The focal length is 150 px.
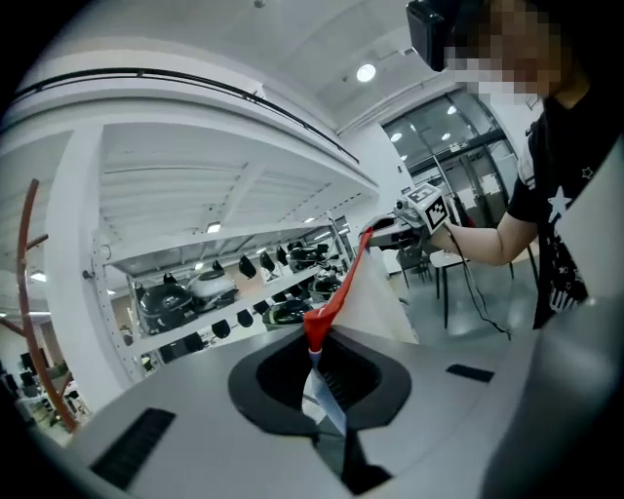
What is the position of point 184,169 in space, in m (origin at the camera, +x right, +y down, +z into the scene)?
(-1.415, -0.918, 1.231)

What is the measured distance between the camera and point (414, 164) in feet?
12.079

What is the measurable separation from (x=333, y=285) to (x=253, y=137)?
5.444ft

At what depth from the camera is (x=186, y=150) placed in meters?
1.038

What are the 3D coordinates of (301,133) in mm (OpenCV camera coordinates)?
(-110, -1424, 1505)

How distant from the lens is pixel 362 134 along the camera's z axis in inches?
165.58

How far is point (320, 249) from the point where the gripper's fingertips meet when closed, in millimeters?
1292

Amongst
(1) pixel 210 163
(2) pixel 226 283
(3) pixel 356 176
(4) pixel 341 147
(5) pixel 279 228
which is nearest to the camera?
(2) pixel 226 283

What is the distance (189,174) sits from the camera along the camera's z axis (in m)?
1.350

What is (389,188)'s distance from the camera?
413.9 cm

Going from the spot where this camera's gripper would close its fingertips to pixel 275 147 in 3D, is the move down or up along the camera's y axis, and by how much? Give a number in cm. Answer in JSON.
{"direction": "up", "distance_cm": 107.9}

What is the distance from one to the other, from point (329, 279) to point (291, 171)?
71.29 inches

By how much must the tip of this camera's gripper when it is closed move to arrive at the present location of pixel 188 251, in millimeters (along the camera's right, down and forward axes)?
(-830, -45, 718)

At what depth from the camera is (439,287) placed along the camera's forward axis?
178.0 cm

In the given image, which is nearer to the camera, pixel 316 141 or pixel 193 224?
pixel 316 141

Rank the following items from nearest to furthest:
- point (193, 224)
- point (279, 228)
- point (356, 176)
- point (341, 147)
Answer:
point (279, 228)
point (193, 224)
point (356, 176)
point (341, 147)

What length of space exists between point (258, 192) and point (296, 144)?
4.077 ft

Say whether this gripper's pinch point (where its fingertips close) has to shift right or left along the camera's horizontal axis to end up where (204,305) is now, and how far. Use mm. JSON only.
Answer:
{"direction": "left", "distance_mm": 645}

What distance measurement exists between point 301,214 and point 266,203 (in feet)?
4.507

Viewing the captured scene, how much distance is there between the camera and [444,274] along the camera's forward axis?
129.0 cm

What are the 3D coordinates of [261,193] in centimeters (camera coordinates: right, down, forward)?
(-90.5, -105.7, 254.7)

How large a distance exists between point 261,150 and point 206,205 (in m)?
1.508

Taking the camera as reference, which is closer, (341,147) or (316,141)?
(316,141)

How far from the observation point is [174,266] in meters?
0.955

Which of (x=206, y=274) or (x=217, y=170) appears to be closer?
(x=206, y=274)

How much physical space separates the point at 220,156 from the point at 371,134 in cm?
499.1

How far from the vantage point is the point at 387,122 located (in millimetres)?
3765
